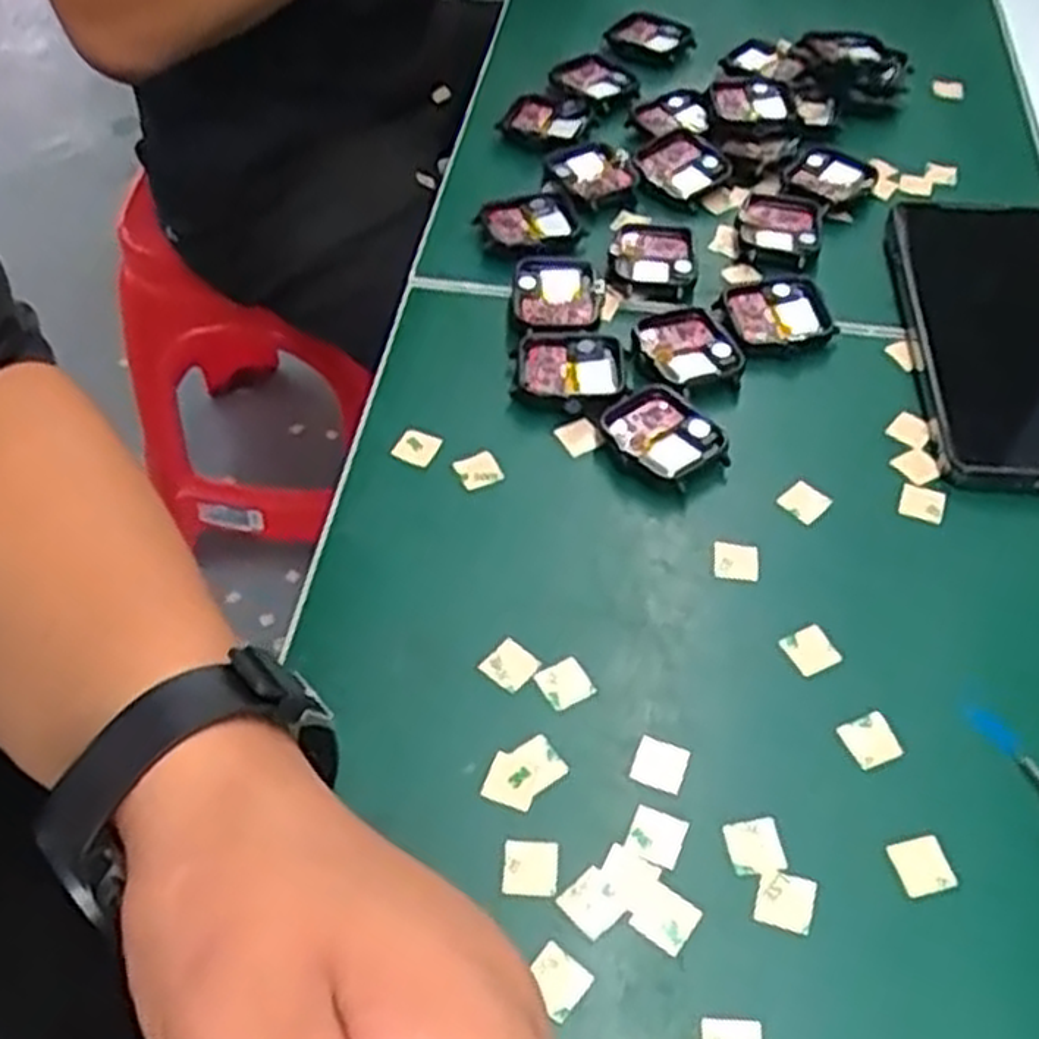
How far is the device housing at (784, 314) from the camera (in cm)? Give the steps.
Endpoints: (722, 314), (830, 314)
Real size ~ 4.6 cm
Size in pixels = 830 - 722 = 108 px
Focal length ~ 1030 px
Distance from the camera = focal length * real size / size in pixels = 1030 * 4.6 / 108 = 43.9 cm
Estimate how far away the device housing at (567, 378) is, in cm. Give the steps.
Endpoints: (512, 376), (624, 376)
Real size ~ 4.6 cm
Size in pixels = 624 - 512 = 112 px
Distance from the camera = focal length * real size / size in pixels = 1030 * 4.6 / 112 = 42.3 cm
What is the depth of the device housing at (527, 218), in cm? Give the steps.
Endpoints: (481, 232), (574, 216)
Real size ~ 4.4 cm
Size in pixels = sqrt((574 - 481)**2 + (232 - 216)**2) = 94 px
Distance from the camera = focal length * real size / size in pixels = 1030 * 4.4 / 94 = 48.2 cm
